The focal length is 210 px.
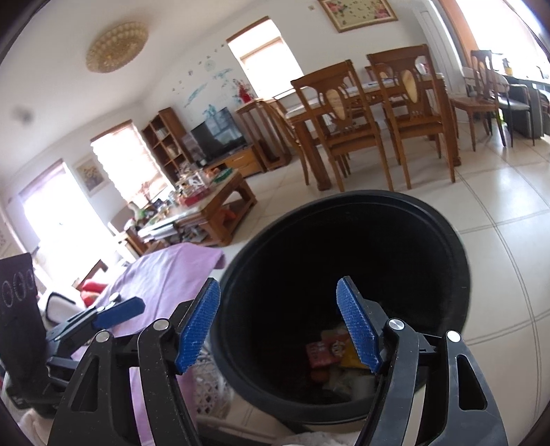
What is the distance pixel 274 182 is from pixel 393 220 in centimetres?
252.1

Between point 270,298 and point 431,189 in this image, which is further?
point 431,189

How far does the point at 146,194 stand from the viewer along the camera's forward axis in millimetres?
3462

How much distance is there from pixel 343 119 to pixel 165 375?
152.9 centimetres

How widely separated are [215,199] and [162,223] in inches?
27.06

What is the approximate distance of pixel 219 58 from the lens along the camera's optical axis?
275.2 cm

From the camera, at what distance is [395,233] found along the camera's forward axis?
10.15 inches

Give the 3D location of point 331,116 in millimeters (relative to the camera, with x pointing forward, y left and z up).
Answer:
(1320, -382, 732)

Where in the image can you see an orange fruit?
(318, 376)

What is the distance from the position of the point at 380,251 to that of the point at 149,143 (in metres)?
4.809

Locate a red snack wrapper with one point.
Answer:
(323, 348)

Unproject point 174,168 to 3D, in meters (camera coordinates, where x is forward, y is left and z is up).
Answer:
(4.122, 2.133, 1.175)

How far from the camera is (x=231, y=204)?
7.812 feet

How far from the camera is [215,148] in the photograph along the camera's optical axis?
354.6cm

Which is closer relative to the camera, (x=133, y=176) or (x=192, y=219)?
(x=192, y=219)

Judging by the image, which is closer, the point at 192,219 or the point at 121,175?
the point at 192,219

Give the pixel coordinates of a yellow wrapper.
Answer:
[349,357]

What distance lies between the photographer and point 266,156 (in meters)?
3.274

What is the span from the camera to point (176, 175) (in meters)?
4.205

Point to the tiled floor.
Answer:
(501,241)

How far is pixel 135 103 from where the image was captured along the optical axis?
3495mm
